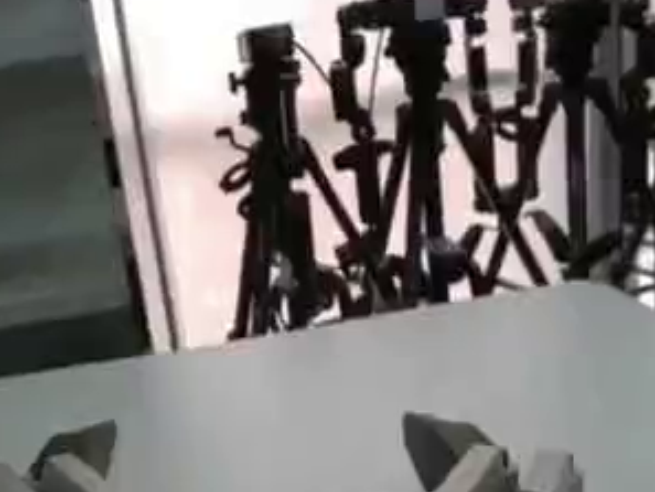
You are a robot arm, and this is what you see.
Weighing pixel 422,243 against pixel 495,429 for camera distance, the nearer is pixel 495,429.
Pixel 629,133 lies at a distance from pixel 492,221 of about 1.0 feet.
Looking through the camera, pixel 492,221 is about 4.8 feet away.
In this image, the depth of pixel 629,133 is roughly 4.1 feet.
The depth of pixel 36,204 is 4.3 feet.
